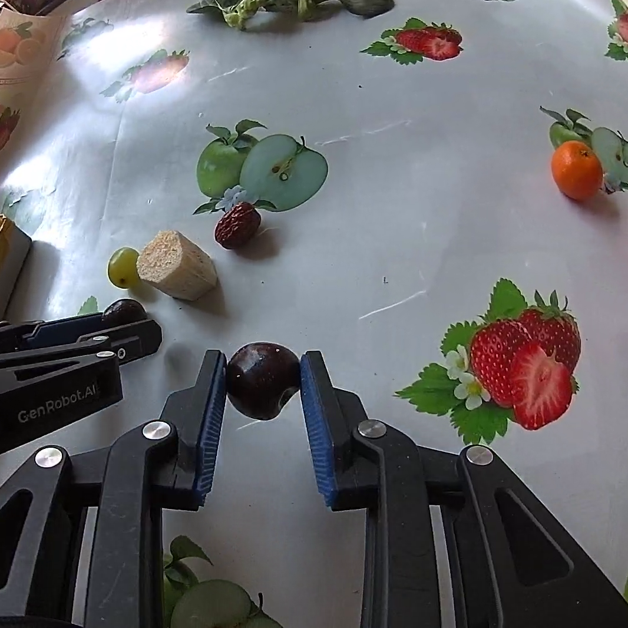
Approaching the green grape at (121, 267) to sweep it apart from the small brown fruit at (236, 227): come at it from the right or left, in camera terms?
Right.

If the small brown fruit at (236, 227) were shoved straight toward the green grape at (121, 267), which way would it slide in the camera's view, left or right?
Left.

